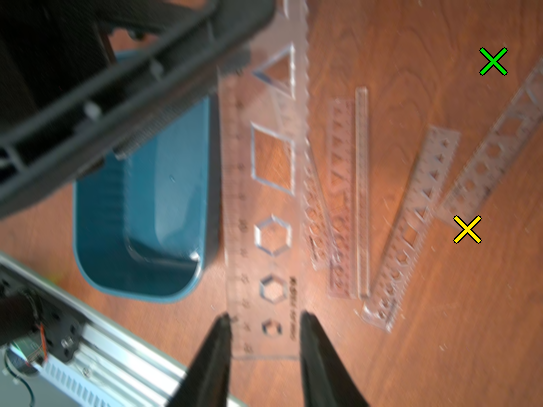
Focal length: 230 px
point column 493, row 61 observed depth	22.4 cm
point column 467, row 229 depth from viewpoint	23.3 cm
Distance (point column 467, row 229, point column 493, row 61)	15.6 cm
